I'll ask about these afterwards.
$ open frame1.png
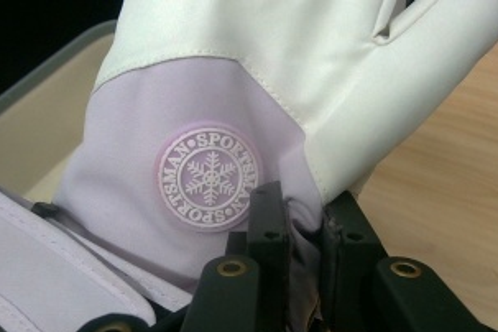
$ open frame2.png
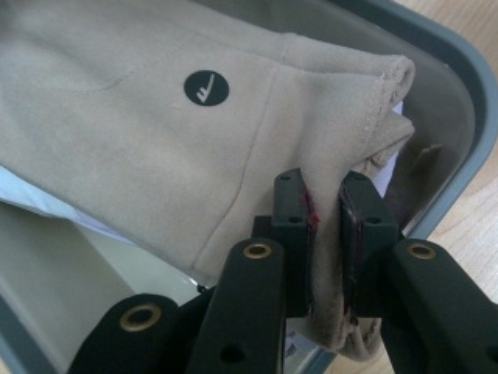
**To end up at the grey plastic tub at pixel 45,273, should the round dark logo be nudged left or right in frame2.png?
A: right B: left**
B

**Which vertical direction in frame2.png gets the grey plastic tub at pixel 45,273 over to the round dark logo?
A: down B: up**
B

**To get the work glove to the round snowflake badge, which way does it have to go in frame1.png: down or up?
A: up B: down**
B

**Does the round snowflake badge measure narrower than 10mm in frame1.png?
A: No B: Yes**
A

